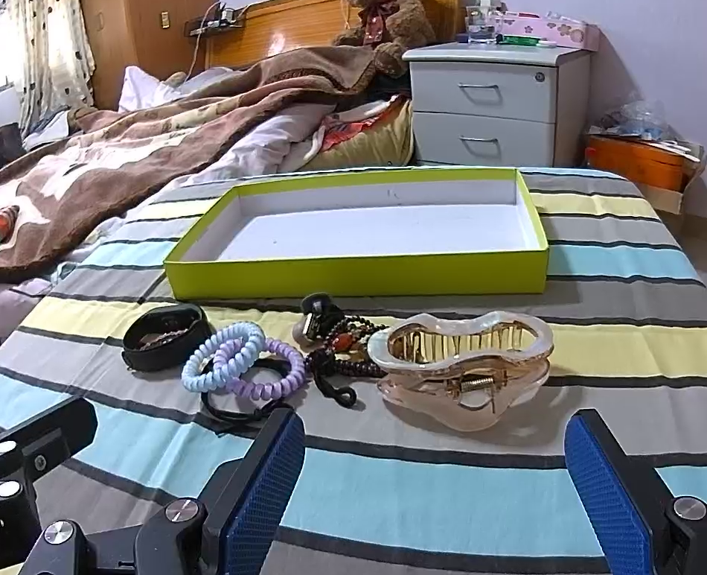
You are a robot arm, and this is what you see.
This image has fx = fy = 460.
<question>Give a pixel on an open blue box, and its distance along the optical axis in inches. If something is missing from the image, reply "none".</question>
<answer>none</answer>
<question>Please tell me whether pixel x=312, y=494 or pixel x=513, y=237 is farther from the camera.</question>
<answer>pixel x=513, y=237</answer>
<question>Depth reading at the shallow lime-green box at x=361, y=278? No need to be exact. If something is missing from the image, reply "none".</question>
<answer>12 in</answer>
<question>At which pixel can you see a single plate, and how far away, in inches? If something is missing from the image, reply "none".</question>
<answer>none</answer>
